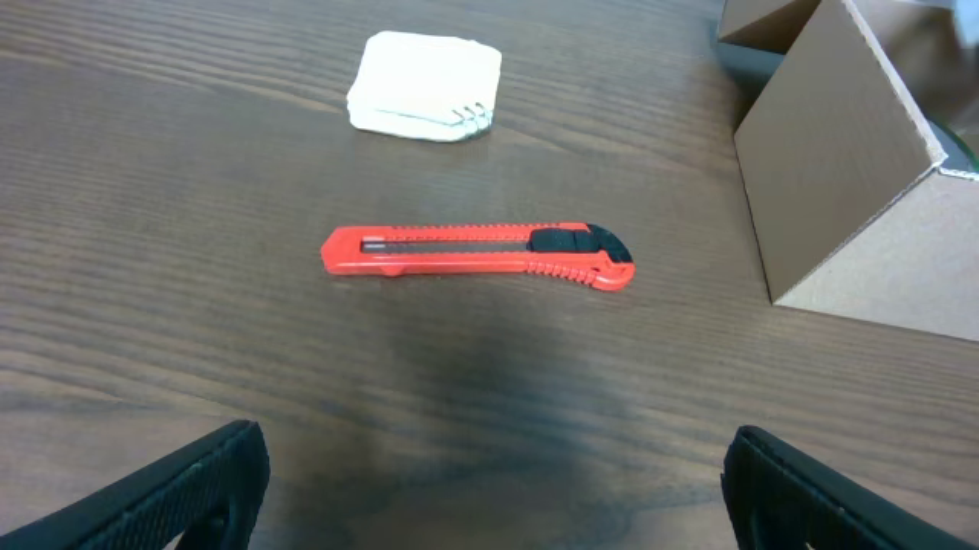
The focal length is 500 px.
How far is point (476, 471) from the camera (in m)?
0.188
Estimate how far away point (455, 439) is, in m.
0.194
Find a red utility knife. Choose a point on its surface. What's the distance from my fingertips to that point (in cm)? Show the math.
Where the fingertips would meet: at (490, 451), depth ≈ 9.5 cm
Red utility knife: at (572, 251), depth ≈ 24.1 cm
Ahead = object depth - fingertip depth = 24.1 - 9.5 = 14.6 cm
Right of the fingertips ≈ 3.9 cm
Down from the fingertips ≈ -4.6 cm
Distance = √(ahead² + right² + down²) = √(14.6² + 3.9² + (-4.6)²) = 15.8 cm
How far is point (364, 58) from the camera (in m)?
0.291
